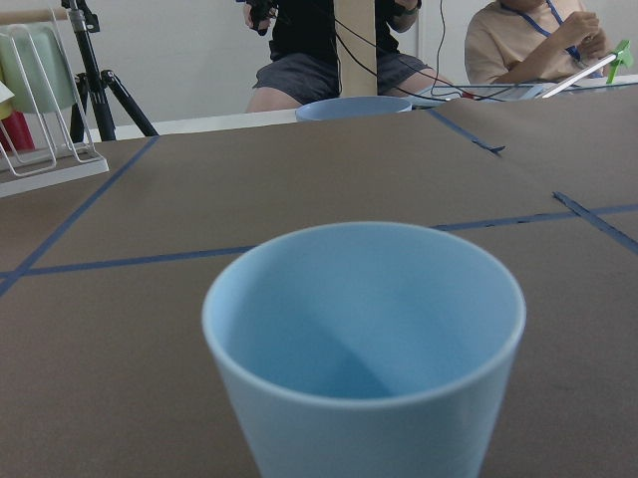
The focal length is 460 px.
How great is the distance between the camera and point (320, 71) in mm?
1452

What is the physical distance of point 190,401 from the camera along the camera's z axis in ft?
0.663

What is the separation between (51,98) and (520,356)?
536 millimetres

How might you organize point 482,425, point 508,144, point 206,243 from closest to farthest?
point 482,425, point 206,243, point 508,144

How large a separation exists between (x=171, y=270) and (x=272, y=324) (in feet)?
0.621

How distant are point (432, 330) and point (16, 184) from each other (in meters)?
0.502

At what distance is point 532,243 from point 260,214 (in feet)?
0.674

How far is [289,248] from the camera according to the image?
142mm

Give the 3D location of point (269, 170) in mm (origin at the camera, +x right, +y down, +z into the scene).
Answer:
(-53, -75, 489)

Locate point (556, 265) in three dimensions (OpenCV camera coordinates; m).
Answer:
(0.140, 0.014, 0.275)

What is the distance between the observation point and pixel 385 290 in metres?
0.146

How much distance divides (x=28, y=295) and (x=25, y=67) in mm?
318

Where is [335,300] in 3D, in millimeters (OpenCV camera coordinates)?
(5, 19, 149)

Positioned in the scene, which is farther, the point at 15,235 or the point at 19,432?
the point at 15,235

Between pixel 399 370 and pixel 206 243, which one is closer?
pixel 399 370

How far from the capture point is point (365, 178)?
0.441 meters

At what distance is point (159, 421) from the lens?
19.4cm

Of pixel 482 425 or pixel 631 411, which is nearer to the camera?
pixel 482 425

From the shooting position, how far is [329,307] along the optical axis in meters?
0.149

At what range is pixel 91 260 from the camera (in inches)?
13.14

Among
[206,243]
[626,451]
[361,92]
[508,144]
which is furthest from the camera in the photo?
[361,92]

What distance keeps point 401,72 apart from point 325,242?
4.801 ft

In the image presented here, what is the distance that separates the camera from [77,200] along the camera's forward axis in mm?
452
